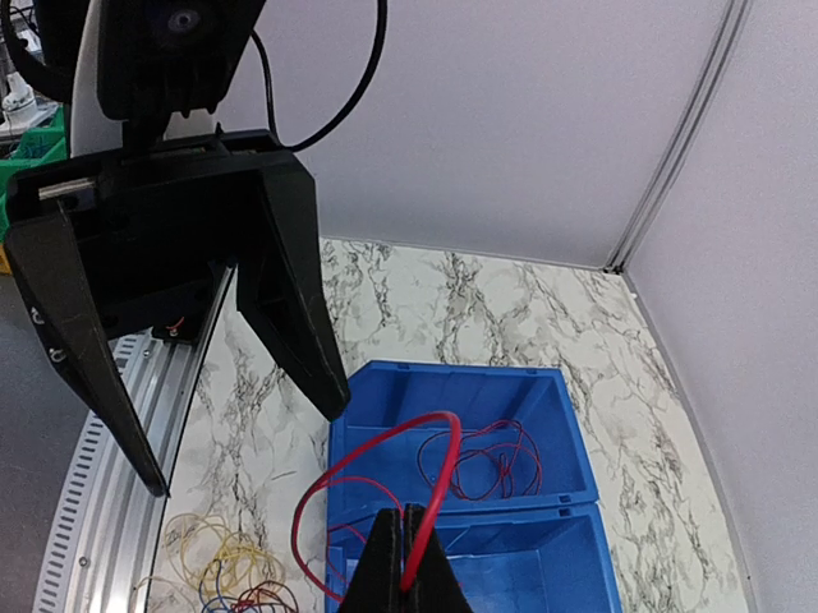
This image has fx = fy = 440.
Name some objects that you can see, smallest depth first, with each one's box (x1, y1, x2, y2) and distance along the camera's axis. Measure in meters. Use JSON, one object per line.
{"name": "yellow cable", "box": [132, 513, 285, 613], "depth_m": 0.354}
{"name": "blue plastic bin", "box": [327, 504, 621, 613], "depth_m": 0.379}
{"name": "blue plastic bin", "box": [327, 361, 598, 526], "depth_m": 0.442}

